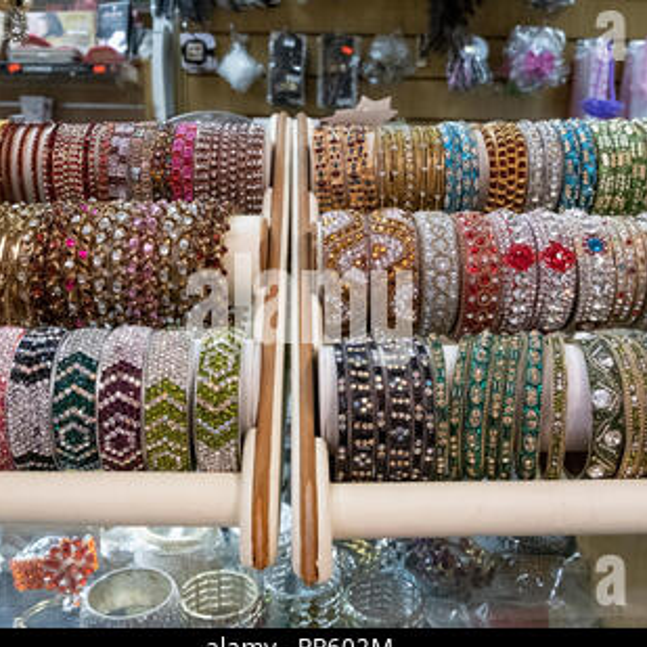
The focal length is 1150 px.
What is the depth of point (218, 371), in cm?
53.7
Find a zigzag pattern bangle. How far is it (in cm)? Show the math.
Pixel: (218, 403)
Opposite edges: (216, 472), (220, 329)
Size in the image = sqrt((220 - 216)^2 + (472 - 329)^2) = 143 px
Actual size ≈ 6.7 cm
Depth = focal length * actual size / size in the image = 1150 * 6.7 / 143 = 53.9 cm
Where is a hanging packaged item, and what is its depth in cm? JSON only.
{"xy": [641, 76], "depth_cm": 139.6}
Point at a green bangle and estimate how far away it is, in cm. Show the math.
Pixel: (476, 407)
Opposite edges: (470, 478), (482, 333)
Size in the image = sqrt((482 - 470)^2 + (478 - 333)^2) = 145 px
Actual size ≈ 6.9 cm
Depth = focal length * actual size / size in the image = 1150 * 6.9 / 145 = 54.7 cm
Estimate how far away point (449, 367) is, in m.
0.556
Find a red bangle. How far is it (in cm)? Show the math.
Pixel: (478, 273)
Opposite edges: (476, 212), (480, 331)
Size in the image = sqrt((480 - 476)^2 + (331 - 212)^2) = 119 px
Actual size ≈ 6.2 cm
Depth = focal length * actual size / size in the image = 1150 * 6.2 / 119 = 59.9 cm
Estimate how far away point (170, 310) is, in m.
0.597
